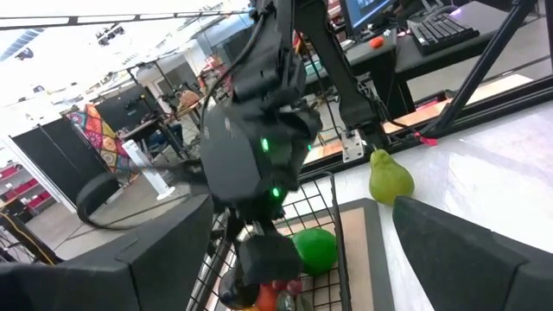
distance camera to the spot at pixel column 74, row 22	3238 millimeters
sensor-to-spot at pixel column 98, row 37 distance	4124 millimeters
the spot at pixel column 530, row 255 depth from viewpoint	62 millimeters
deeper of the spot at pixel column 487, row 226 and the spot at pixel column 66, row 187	the spot at pixel column 66, row 187
